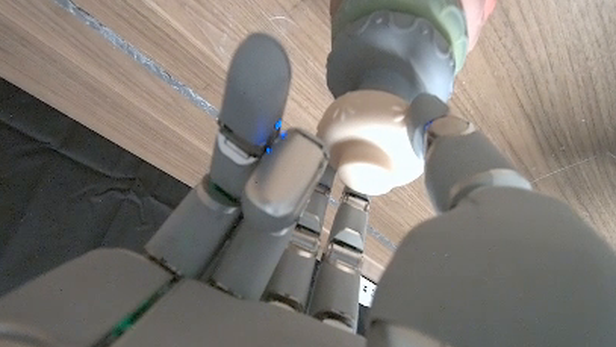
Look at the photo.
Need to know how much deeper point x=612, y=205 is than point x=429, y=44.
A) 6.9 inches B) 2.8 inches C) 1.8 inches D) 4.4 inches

A) 6.9 inches

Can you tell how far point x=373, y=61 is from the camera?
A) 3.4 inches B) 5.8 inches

B) 5.8 inches

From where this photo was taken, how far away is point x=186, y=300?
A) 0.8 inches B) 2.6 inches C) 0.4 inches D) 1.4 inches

B) 2.6 inches

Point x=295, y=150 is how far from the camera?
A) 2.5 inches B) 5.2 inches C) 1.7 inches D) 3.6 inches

D) 3.6 inches

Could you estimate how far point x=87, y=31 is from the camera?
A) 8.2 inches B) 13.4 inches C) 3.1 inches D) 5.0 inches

B) 13.4 inches

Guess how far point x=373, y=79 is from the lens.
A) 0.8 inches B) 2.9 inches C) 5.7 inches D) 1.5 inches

C) 5.7 inches

